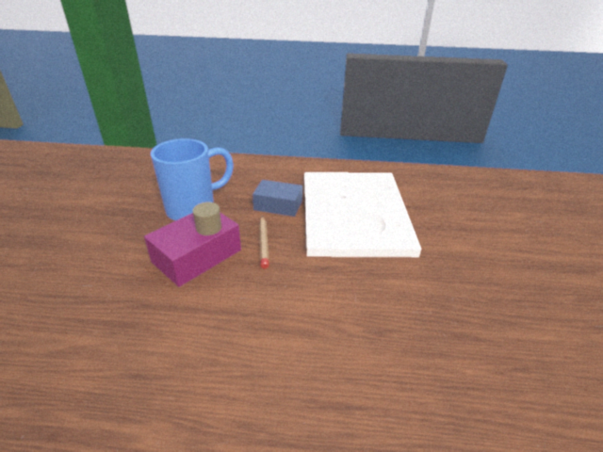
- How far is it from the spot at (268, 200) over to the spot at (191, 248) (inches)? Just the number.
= 6
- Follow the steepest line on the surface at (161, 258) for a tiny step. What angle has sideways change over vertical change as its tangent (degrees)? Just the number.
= 1
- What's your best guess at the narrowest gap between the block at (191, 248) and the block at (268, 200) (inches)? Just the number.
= 3
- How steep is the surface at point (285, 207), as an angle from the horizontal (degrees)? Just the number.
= 90
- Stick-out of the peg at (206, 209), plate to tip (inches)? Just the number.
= 1
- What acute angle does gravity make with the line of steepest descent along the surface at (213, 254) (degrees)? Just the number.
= 0
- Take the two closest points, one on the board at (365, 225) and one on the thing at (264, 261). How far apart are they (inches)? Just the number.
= 2
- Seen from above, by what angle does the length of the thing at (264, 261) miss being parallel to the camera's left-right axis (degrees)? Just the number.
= 84
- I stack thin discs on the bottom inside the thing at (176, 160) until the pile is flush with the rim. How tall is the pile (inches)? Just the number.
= 3
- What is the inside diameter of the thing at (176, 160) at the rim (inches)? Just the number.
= 3
